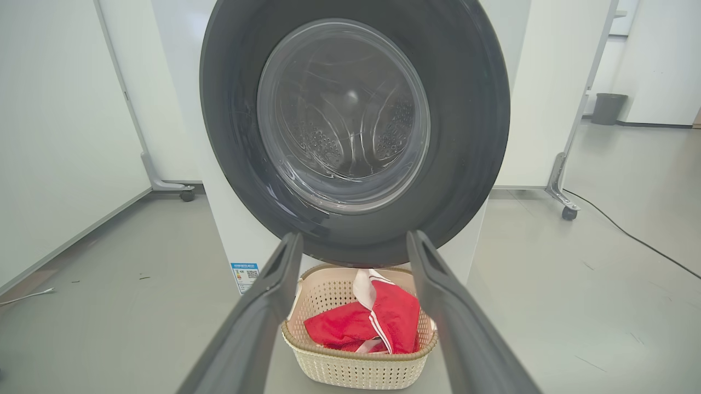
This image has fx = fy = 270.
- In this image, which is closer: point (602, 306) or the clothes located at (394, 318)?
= clothes located at (394, 318)
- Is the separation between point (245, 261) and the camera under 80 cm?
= yep
